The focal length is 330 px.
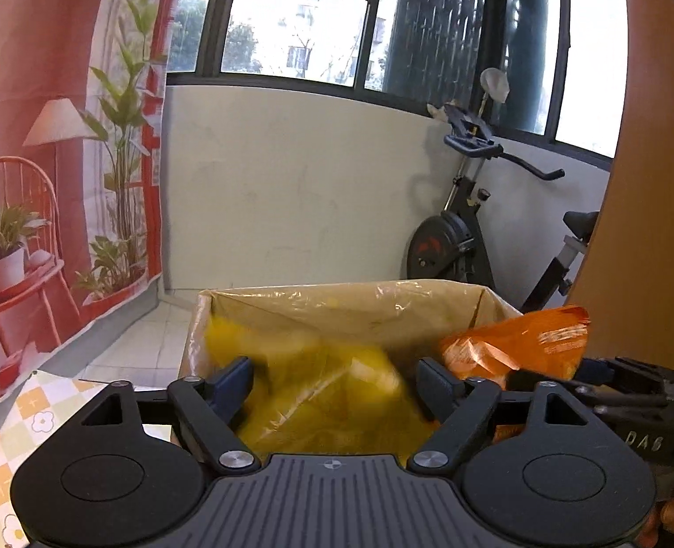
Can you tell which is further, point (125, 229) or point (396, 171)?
point (396, 171)

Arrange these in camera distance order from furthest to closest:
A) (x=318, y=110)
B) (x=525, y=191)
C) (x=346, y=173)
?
(x=346, y=173) → (x=318, y=110) → (x=525, y=191)

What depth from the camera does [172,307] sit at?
1376mm

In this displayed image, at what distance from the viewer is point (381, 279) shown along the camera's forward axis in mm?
1902

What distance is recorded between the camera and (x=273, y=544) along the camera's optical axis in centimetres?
3.7

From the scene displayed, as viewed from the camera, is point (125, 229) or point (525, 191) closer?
point (125, 229)

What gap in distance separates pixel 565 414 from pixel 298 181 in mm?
1551

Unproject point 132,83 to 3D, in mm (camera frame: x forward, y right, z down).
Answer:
(822, -683, -647)

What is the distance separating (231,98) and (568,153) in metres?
1.46

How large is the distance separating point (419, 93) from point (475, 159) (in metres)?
0.64

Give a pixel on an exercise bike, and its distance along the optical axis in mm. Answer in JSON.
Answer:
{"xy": [463, 232], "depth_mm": 1337}

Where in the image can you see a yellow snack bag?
[304,396]

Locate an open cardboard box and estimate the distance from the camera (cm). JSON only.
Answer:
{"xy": [339, 304], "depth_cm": 27.5}

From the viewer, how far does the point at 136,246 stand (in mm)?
1078

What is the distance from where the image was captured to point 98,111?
727 mm

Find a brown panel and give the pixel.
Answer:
[648, 206]

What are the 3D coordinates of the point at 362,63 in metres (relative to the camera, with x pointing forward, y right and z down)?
(1.459, 0.134, -1.084)

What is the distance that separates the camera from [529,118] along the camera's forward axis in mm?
1364

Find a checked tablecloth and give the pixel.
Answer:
[26, 418]

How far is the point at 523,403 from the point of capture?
0.08m

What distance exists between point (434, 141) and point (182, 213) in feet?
4.31

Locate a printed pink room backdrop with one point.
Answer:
[53, 162]

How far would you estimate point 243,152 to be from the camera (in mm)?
1392
